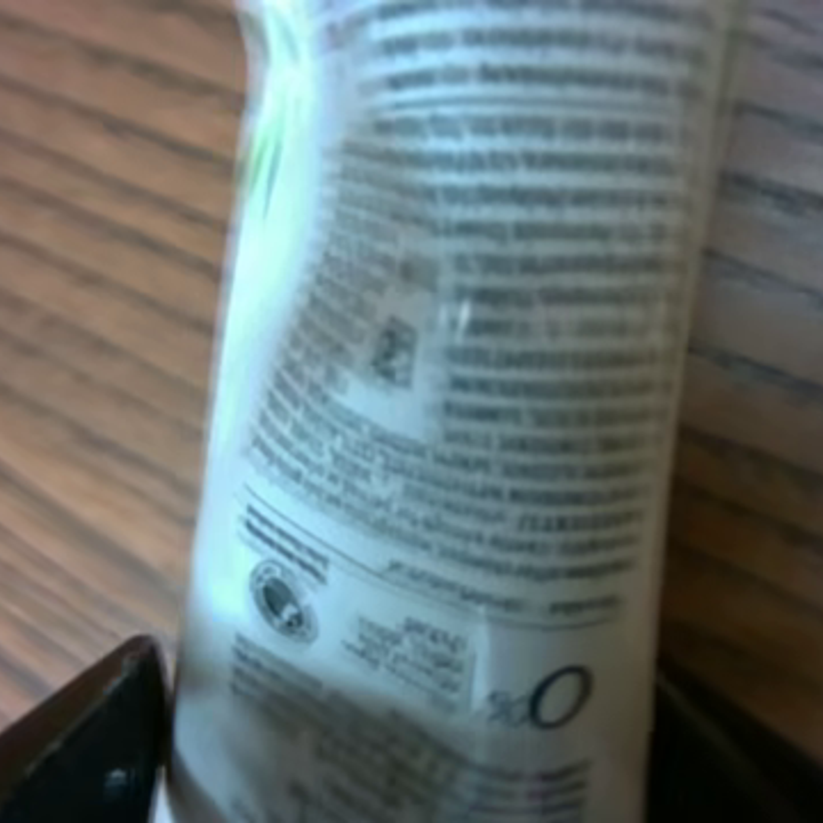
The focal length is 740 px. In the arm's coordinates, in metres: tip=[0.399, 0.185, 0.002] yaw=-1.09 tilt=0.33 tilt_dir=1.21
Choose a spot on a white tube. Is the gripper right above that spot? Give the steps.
White tube: pixel (419, 666)
Spot straight below the gripper: (387, 680)
Gap right in the image ≈ 0.008 m
Gap up in the image ≈ 0.014 m
Image right, in the arm's axes = (cos(yaw), sin(yaw)) = (cos(-1.09), sin(-1.09)) = (0.462, -0.887)
Image up, in the arm's axes = (-sin(yaw), cos(yaw)) = (0.887, 0.462)
Move = gap right × image right + gap up × image up = 0.008 × (0.462, -0.887) + 0.014 × (0.887, 0.462) = (0.016, -0.001) m
New position = tip + move = (0.399, 0.185) + (0.016, -0.001) = (0.415, 0.184) m
Distance to move = √(0.016² + (-0.001)²) = 0.016 m
Lined up (within 0.02 m)? 0.016 < 0.02, so yes
